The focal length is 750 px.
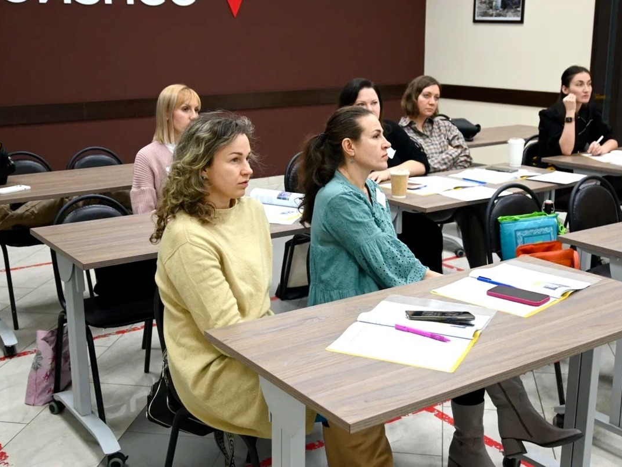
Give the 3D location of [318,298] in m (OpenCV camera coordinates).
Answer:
(0.03, 0.23, 2.63)

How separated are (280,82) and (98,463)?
561 centimetres

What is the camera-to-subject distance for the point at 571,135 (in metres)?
4.87

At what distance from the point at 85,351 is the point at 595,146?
11.8 feet

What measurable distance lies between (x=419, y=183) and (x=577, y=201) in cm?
89

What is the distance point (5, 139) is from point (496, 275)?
204 inches

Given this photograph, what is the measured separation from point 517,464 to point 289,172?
7.47 feet

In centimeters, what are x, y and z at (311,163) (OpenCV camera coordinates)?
(0, -26, 273)

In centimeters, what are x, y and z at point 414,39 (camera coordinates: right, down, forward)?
(120, -225, 866)

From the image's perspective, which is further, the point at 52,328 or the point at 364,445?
the point at 52,328

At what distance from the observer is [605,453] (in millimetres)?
2832

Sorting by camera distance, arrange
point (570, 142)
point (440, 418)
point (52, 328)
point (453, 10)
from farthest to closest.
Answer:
1. point (453, 10)
2. point (570, 142)
3. point (52, 328)
4. point (440, 418)

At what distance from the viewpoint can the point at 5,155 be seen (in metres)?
4.18

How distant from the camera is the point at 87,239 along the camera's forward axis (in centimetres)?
303

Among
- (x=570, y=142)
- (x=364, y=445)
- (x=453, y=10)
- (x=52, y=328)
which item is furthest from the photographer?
(x=453, y=10)

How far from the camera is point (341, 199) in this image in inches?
101

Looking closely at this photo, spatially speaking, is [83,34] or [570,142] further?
[83,34]

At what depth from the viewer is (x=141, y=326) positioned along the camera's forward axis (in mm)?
4086

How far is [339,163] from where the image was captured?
2.70m

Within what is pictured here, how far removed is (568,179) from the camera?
13.6ft

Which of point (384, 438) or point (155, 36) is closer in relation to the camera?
point (384, 438)

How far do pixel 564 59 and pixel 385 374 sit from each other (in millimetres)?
6157

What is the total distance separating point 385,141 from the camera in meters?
2.69
